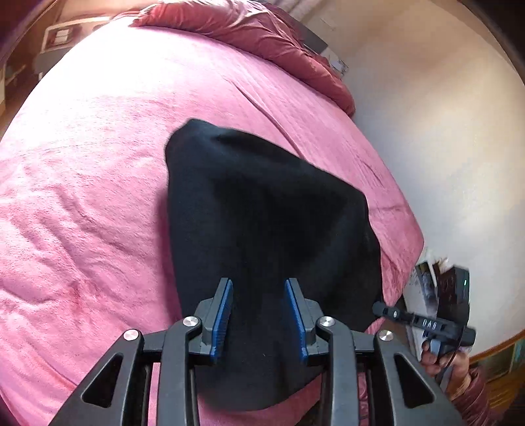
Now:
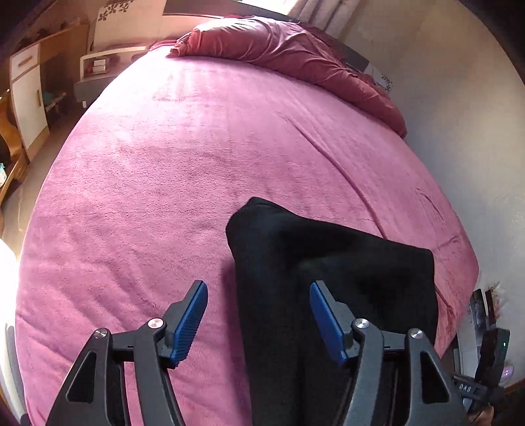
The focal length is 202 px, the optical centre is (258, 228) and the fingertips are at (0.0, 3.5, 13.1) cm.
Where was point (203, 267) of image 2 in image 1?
[138, 186]
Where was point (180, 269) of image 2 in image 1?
[118, 187]
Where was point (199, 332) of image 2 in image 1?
[131, 245]
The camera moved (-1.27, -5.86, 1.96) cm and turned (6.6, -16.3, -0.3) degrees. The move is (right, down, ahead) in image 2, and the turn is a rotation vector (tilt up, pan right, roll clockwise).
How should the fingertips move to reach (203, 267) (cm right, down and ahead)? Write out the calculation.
Match in image 1: (138, 186)
Lens distortion: too large to triangulate
Depth by eye ≈ 18.1 cm
Right of the camera ≈ -5.1 cm
Down from the camera ≈ 3.6 cm
From the fingertips = (right, down, depth) - fingertips = (-5.1, 3.6, 18.1) - (0.0, 3.5, 13.1) = (-5.1, 0.1, 5.0) cm
Between the fingers? no
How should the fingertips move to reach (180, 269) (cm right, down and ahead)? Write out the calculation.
Match in image 1: (118, 187)
Lens distortion: too large to triangulate
Depth by eye ≈ 17.2 cm
Right of the camera ≈ -7.1 cm
Down from the camera ≈ 3.7 cm
From the fingertips = (right, down, depth) - fingertips = (-7.1, 3.7, 17.2) - (0.0, 3.5, 13.1) = (-7.1, 0.2, 4.1) cm
Between the fingers? no
